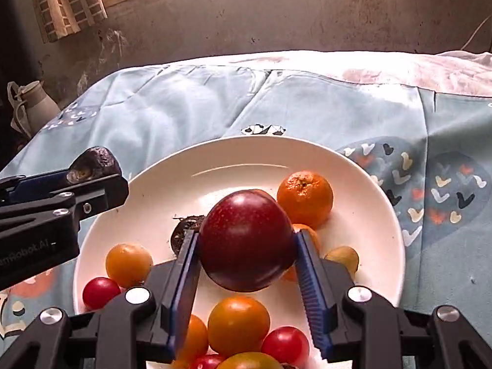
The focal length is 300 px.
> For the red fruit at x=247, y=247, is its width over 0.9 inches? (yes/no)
Yes.
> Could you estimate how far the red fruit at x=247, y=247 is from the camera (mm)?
103 millimetres.
